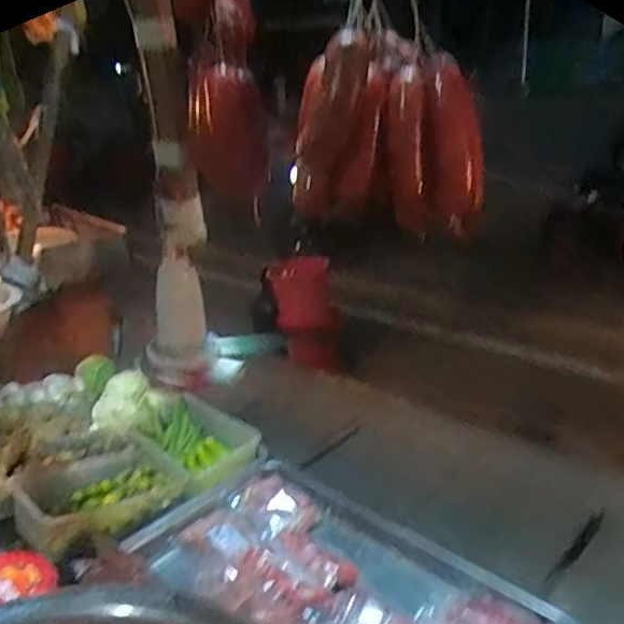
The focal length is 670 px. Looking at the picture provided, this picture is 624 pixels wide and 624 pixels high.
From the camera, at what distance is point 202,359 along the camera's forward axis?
29.22 inches

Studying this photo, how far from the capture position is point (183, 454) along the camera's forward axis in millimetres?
1267

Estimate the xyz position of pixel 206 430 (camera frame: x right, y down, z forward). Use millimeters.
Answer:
(-211, 237, 1327)

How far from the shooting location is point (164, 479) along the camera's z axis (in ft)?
3.577

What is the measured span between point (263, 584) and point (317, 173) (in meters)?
0.636

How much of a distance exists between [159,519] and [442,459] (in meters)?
1.550

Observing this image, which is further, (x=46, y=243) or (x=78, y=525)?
(x=46, y=243)

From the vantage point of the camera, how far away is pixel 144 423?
1235 millimetres

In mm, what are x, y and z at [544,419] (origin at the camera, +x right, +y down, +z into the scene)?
(800, 368, 2290)

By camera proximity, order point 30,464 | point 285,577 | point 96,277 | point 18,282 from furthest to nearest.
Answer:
1. point 96,277
2. point 18,282
3. point 30,464
4. point 285,577

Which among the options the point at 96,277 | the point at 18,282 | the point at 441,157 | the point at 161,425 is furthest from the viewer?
the point at 96,277

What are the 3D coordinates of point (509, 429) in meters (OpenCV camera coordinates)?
(0.697, 0.416, 2.355)

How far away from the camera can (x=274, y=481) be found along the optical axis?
1121mm

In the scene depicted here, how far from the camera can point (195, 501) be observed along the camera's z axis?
107.6 cm

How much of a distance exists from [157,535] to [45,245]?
3.755ft

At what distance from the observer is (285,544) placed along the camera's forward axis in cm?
95.5

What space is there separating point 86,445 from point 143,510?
0.210m

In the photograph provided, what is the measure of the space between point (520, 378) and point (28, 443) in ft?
5.707

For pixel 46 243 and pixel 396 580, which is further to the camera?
pixel 46 243

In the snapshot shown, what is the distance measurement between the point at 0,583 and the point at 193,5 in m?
0.717

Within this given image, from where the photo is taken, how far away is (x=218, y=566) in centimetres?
93.4

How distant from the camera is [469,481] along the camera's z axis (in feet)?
7.531

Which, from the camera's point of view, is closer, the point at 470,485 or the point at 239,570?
the point at 239,570
